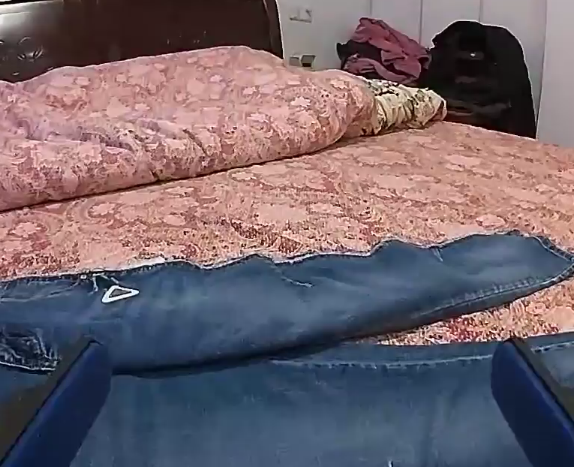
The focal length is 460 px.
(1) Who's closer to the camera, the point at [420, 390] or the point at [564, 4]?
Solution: the point at [420, 390]
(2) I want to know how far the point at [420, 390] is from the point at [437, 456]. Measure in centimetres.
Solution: about 6.6 centimetres
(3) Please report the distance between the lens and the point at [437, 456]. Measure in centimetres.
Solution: about 30.6 centimetres
